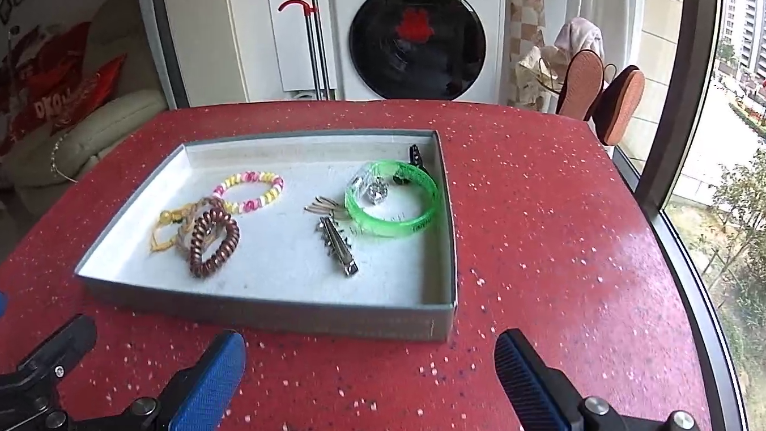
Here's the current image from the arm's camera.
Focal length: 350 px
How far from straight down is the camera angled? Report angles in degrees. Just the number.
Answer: 51
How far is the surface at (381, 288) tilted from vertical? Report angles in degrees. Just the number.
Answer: 89
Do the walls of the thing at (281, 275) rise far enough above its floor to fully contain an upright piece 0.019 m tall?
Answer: yes
